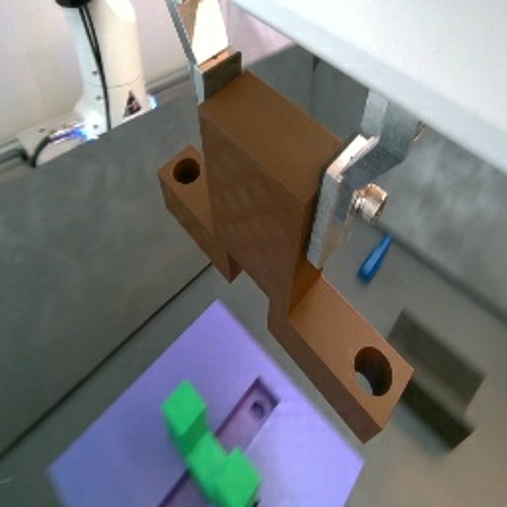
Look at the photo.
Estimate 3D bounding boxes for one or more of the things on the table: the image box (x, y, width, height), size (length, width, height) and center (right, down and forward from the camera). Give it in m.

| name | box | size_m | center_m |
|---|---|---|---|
| blue plastic piece | [358, 234, 34, 49] | [0.097, 0.022, 0.020] | [0.221, 0.008, 0.557] |

